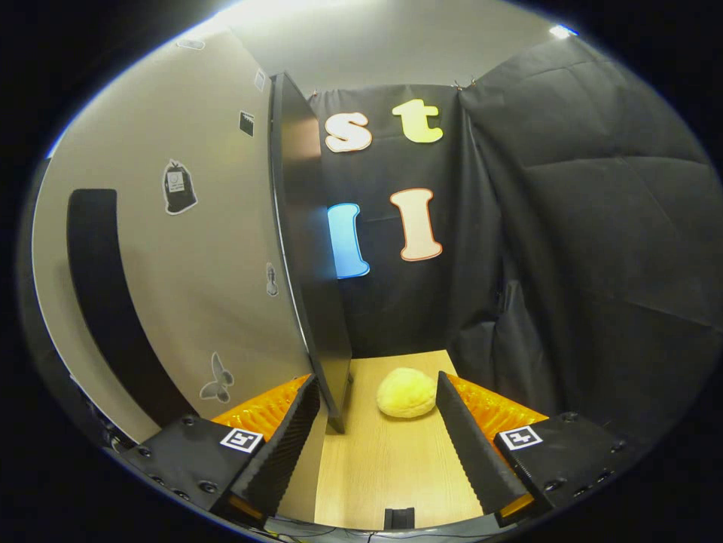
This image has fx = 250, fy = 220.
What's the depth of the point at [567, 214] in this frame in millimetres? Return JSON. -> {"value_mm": 459}
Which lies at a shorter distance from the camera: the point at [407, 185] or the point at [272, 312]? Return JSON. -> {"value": "point at [272, 312]"}
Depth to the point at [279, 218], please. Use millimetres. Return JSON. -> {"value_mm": 352}
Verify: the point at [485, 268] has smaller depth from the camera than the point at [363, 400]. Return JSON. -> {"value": false}
